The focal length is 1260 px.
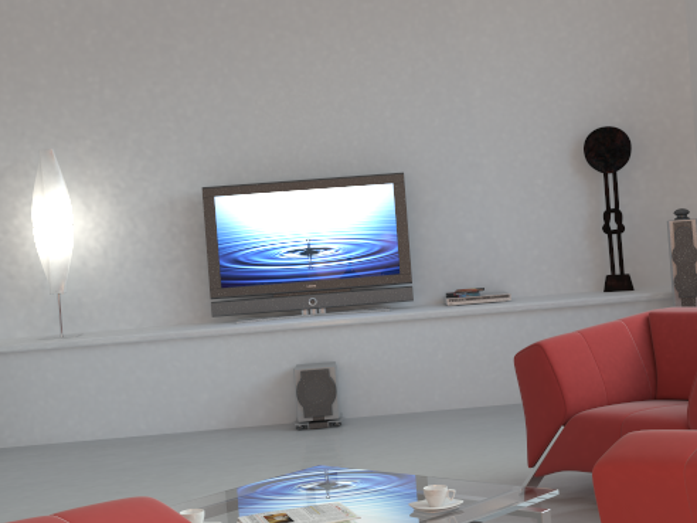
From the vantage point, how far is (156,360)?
8.13 meters

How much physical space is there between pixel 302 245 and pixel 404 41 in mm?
1593

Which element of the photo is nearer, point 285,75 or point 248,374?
point 248,374

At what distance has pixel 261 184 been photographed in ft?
27.8

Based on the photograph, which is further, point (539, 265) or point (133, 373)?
point (539, 265)

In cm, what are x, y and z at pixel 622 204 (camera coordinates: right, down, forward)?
(192, -40, 871)

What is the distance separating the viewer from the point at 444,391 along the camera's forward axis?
26.7ft

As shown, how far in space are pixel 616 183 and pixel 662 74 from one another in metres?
0.89

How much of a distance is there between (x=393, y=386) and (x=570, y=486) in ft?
8.81

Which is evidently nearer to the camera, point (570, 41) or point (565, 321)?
point (565, 321)

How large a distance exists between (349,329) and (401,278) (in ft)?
1.94

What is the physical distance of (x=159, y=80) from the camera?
28.5 ft

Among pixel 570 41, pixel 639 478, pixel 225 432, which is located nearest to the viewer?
pixel 639 478

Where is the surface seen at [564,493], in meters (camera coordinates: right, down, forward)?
(0.94, 1.01, 5.43)

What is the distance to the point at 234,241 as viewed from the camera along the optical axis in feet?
27.8

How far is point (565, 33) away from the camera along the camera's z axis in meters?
8.68

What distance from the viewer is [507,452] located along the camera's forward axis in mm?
6482

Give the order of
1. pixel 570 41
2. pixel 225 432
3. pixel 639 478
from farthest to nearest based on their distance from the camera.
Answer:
1. pixel 570 41
2. pixel 225 432
3. pixel 639 478

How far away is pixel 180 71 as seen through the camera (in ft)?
28.5

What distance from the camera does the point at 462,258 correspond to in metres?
8.72

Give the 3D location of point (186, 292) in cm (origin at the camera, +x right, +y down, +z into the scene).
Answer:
(-111, 21, 872)

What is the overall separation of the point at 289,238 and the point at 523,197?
166 cm

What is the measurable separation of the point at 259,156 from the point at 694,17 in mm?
3140
